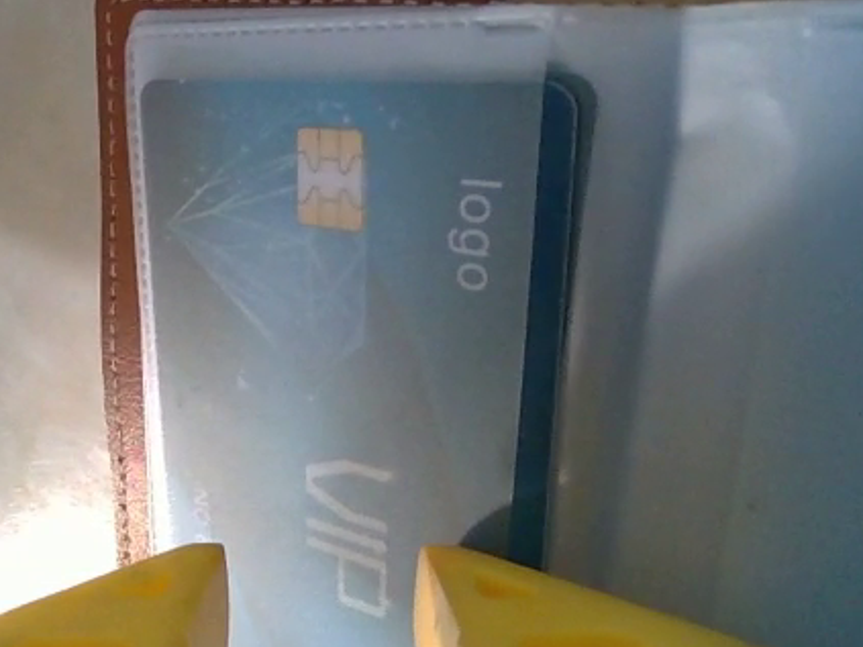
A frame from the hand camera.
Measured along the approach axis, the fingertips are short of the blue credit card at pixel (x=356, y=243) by 0.5 inches.
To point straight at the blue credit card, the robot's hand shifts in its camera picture up.
